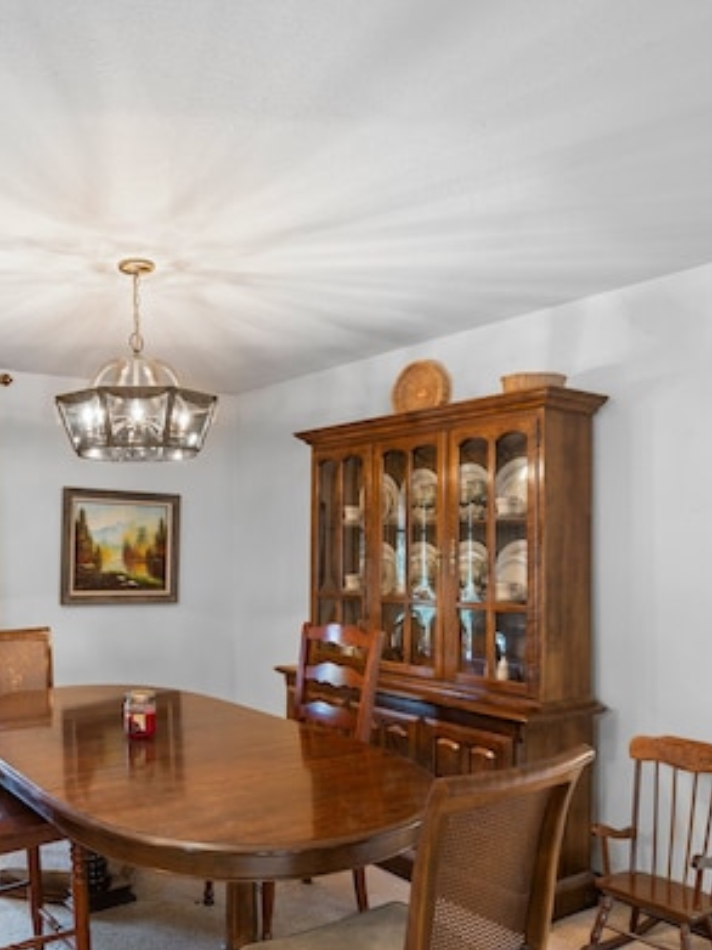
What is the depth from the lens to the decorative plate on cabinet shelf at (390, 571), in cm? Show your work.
Opposite edges: (390, 544), (390, 594)
Physical size parallel to the image plane ≈ 23.5 cm
Size in the image = 594 − 544 = 50 px
Focal length ≈ 860 px
Distance = focal length × physical size / size in the image = 860 × 23.5 / 50 = 404.2 cm
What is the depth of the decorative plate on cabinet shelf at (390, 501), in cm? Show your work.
Opposite edges: (390, 474), (390, 524)
Physical size parallel to the image plane ≈ 23.0 cm
Size in the image = 524 − 474 = 50 px
Distance = focal length × physical size / size in the image = 860 × 23.0 / 50 = 395.6 cm
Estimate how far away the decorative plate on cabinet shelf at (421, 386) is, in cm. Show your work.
Opposite edges: (390, 390), (452, 390)
Physical size parallel to the image plane ≈ 28.8 cm
Size in the image = 452 − 390 = 62 px
Distance = focal length × physical size / size in the image = 860 × 28.8 / 62 = 399.5 cm
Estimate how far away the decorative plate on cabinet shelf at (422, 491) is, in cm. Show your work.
Opposite edges: (424, 467), (424, 521)
Physical size parallel to the image plane ≈ 23.8 cm
Size in the image = 521 − 467 = 54 px
Distance = focal length × physical size / size in the image = 860 × 23.8 / 54 = 379.0 cm
